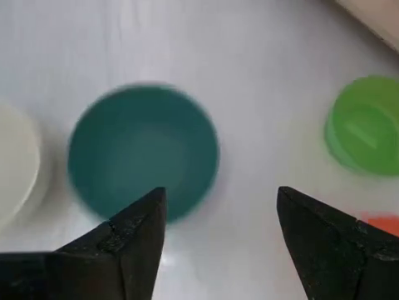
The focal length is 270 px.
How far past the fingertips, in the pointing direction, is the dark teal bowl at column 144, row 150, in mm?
220
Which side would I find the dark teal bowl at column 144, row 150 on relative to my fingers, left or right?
left
